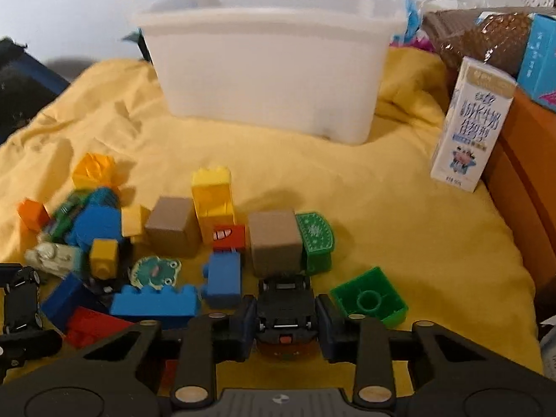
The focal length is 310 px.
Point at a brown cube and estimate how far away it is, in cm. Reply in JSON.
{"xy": [274, 241], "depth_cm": 17.8}
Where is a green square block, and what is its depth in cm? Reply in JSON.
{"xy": [368, 300], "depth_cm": 15.9}
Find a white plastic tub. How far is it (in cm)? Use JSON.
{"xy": [272, 61], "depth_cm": 24.9}
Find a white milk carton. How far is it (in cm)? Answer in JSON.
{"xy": [471, 128], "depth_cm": 23.1}
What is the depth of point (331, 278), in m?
0.19
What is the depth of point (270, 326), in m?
0.13
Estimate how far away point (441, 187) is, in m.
0.26
